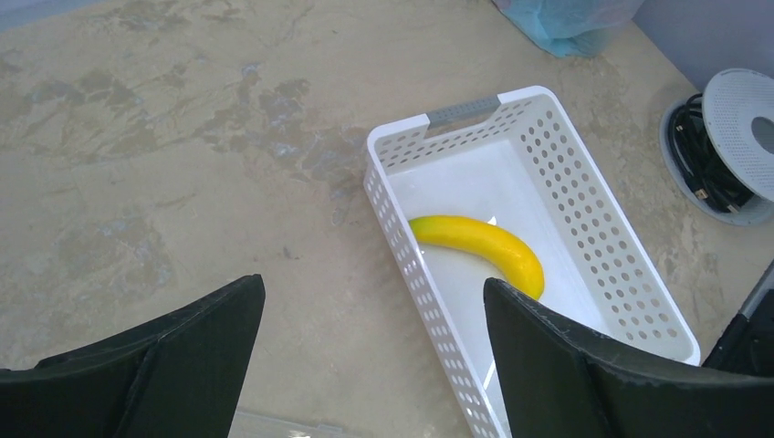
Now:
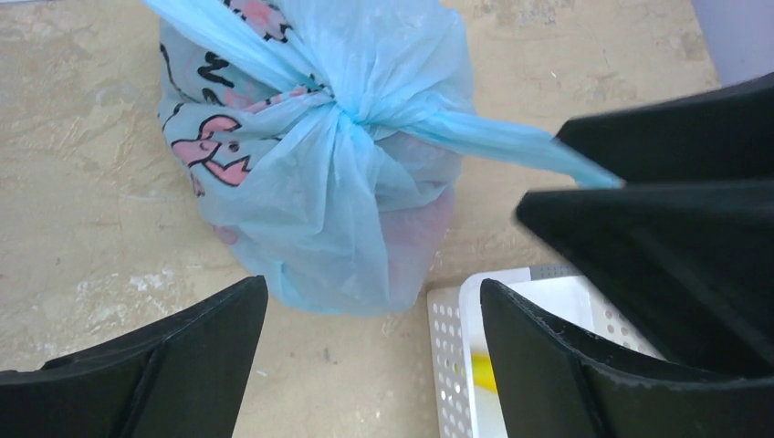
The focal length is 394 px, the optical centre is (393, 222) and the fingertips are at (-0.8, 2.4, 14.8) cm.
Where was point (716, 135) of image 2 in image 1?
out of view
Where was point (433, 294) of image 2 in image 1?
[365, 178]
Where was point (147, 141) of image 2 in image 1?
[85, 121]
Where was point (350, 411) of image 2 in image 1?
[323, 296]
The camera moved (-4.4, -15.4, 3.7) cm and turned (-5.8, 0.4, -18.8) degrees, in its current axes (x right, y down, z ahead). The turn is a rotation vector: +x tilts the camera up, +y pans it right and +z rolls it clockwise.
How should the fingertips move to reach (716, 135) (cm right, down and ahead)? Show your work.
In image 1: out of view, so can't triangulate
Depth by eye ≈ 15.7 cm
Right of the camera ≈ 13.1 cm
Down from the camera ≈ -3.5 cm
Offset = (right, down, depth) - fingertips = (13.1, -3.5, 15.7) - (-0.8, 2.4, 14.8) = (13.9, -5.9, 0.9) cm
Between the fingers? no
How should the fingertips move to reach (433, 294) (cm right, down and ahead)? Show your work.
In image 1: (365, 178)
Lens distortion: small
Corrected for the turn = (365, 178) rotated by (5.8, -0.4, 18.8) degrees = (384, 130)
Parallax in y = 130 - 294 = -164 px
Pixels from centre = 130 - 222 = -92 px
Depth = (focal length × move down - pixels from centre × move ahead) / parallax = (394 × (-15.4) - (-92) × 3.7) / (-164) = (-6067.6 - (-340.4)) / (-164) = -5727.2 / (-164) = 34.9 cm
Right of the camera = (x - centre x) × depth / focal length = (433 - 393) × 34.9 / 394 = 3.5 cm
Down from the camera = (y - centre y) × depth / focal length = (294 - 222) × 34.9 / 394 = 6.4 cm
Offset = (right, down, depth) - fingertips = (3.5, 6.4, 34.9) - (-0.8, 2.4, 14.8) = (4.3, 4.0, 20.1) cm
Between the fingers? no
